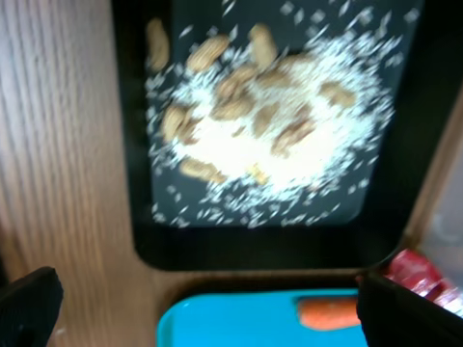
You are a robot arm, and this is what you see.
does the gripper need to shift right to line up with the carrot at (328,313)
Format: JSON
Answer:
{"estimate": true}
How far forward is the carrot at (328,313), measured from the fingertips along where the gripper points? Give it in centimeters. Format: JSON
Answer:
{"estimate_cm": 12.5}
